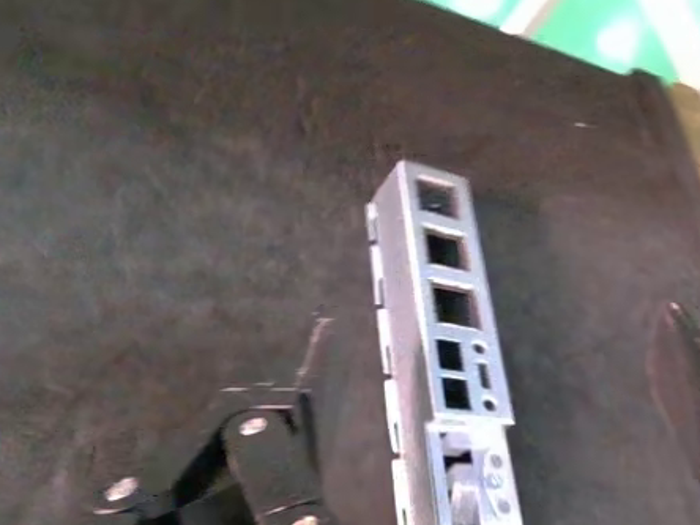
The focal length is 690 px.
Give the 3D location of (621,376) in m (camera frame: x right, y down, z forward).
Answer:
(0.108, 0.045, 0.258)

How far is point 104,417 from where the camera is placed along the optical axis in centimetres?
17.5

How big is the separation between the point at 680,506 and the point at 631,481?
0.95 inches

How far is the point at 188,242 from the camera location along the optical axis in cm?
21.0

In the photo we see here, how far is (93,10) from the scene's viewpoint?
0.774ft

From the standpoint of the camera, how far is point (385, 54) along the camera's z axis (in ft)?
0.930

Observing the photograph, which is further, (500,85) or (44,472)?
(500,85)

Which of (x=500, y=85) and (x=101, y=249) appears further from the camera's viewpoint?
(x=500, y=85)

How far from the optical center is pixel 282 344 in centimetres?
20.6

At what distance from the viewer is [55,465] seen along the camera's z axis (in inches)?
6.47

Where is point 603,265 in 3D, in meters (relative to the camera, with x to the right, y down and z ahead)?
(0.108, 0.001, 0.282)

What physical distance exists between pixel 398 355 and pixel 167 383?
66mm

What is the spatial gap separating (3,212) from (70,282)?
2.5cm

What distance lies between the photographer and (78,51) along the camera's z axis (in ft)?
0.744

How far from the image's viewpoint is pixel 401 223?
8.71 inches

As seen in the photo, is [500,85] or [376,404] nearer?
[376,404]

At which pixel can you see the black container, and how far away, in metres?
(27, 240), 0.193 metres
